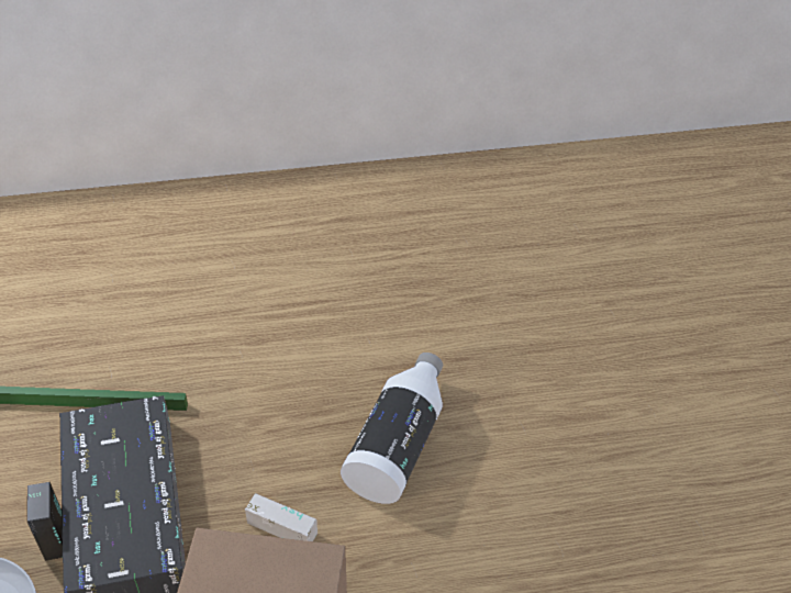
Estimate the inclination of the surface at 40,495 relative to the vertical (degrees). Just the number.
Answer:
90
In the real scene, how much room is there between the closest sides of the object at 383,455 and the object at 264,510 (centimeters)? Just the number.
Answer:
5.8
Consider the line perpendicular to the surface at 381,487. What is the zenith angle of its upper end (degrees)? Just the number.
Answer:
90
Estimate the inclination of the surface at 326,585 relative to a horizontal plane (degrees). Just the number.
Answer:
0
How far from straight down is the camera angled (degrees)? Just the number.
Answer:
42
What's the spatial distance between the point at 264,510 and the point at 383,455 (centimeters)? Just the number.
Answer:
13.5
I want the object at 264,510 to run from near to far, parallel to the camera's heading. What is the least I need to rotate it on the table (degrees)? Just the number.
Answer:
67
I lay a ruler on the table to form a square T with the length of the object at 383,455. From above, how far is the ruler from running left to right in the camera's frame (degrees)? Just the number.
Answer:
21
